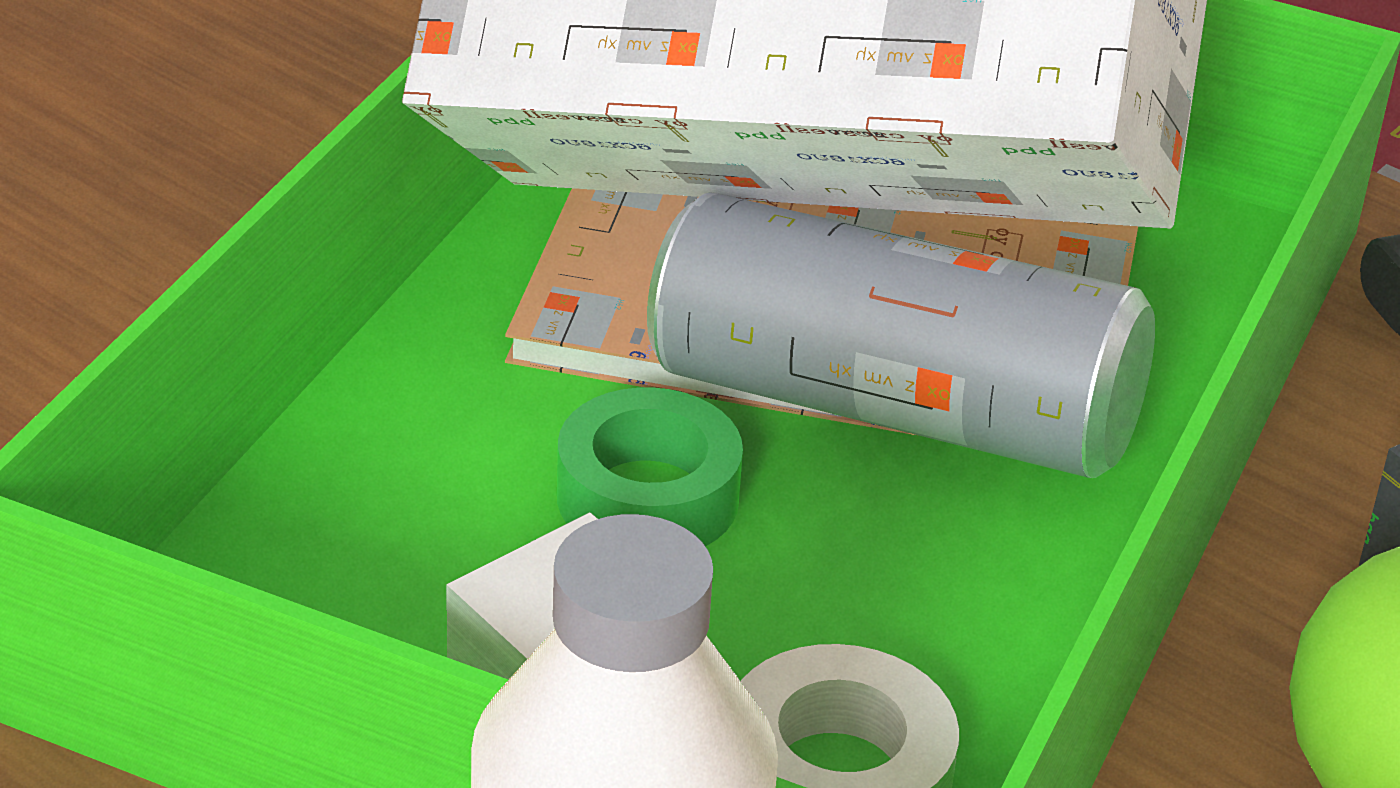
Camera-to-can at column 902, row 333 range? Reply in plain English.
76.5 centimeters.
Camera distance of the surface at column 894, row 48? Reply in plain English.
Looks like 72.8 centimeters.
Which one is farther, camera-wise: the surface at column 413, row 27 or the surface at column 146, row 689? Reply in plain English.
The surface at column 413, row 27 is further.
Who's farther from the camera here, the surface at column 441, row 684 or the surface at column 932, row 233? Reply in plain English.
Probably the surface at column 932, row 233.
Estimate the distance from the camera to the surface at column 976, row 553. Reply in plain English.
It's 78.5 centimeters away.
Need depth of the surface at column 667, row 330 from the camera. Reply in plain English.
79.2 centimeters from the camera.
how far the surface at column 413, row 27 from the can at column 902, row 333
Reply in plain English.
Around 29.5 centimeters.
